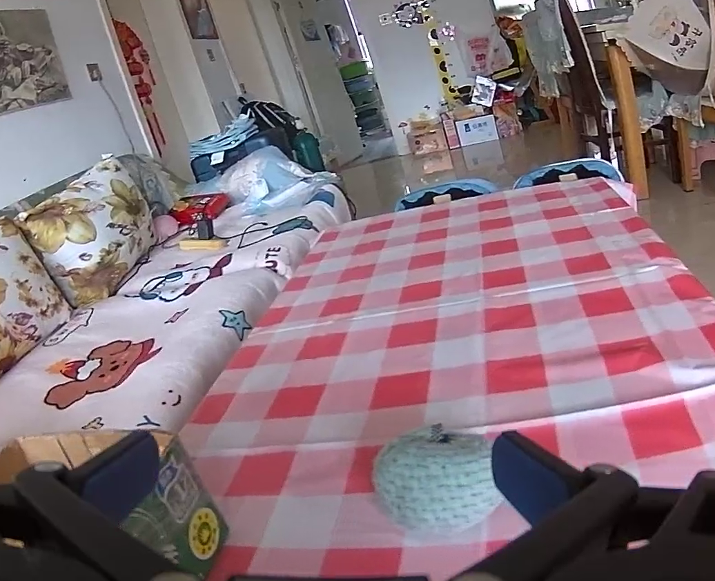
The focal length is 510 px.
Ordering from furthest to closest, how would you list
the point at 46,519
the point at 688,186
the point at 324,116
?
the point at 324,116, the point at 688,186, the point at 46,519

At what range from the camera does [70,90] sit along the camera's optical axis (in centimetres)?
171.3

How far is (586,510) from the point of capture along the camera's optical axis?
7.1 cm

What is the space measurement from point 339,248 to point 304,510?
23.45 inches

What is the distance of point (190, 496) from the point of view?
314 mm

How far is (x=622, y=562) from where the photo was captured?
0.178ft

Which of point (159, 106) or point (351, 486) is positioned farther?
point (159, 106)

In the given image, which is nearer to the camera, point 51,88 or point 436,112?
point 51,88

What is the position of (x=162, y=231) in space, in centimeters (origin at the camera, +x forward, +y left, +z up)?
(174.1, 69.1, 21.5)

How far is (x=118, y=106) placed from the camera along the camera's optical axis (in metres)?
2.002

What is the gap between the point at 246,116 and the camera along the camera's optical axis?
6.474 ft

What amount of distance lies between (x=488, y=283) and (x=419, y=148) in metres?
3.676

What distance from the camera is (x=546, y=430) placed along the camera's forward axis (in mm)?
362

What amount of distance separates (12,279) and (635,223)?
4.202ft

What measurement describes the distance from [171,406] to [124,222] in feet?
2.971

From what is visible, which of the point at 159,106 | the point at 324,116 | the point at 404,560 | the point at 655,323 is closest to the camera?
the point at 404,560

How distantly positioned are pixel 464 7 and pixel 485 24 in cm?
21.4

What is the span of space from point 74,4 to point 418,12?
2757mm

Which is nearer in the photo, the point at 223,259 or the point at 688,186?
the point at 223,259

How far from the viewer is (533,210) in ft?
2.660

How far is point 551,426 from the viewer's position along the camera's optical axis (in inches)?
14.34

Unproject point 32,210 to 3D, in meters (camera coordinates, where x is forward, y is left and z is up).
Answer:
(1.221, 0.898, 0.236)

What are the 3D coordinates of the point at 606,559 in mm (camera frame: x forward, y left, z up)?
(56, -33, -35)
